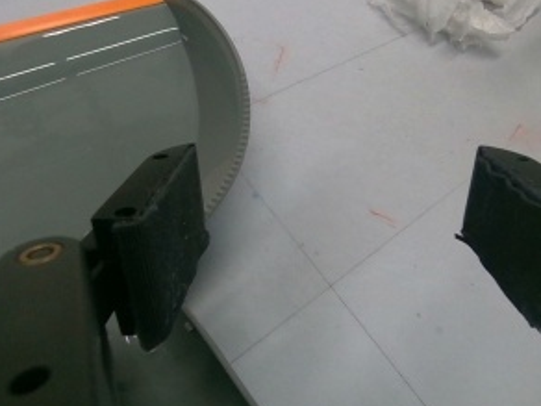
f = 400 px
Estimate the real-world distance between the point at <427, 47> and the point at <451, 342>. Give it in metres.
Approximately 0.173 metres.
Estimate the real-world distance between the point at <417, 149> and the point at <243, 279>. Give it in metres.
Approximately 0.109 metres.
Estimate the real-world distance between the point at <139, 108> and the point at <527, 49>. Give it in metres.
Approximately 0.242 metres.
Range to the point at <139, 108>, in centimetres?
It's about 18.8 centimetres away.
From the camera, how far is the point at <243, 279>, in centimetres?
It's 15.6 centimetres away.
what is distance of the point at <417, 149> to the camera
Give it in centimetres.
19.7 centimetres from the camera.
